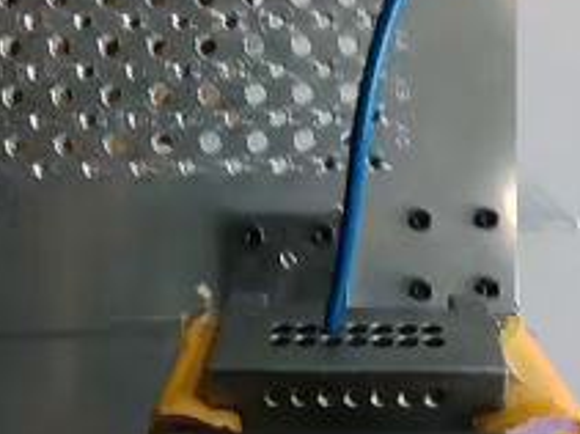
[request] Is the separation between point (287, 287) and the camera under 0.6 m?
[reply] yes
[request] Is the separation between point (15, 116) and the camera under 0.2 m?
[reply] no
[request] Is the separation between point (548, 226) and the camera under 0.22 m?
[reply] no
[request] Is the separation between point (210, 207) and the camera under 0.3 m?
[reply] no
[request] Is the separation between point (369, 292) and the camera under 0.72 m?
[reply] yes
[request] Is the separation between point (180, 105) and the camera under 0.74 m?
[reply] yes
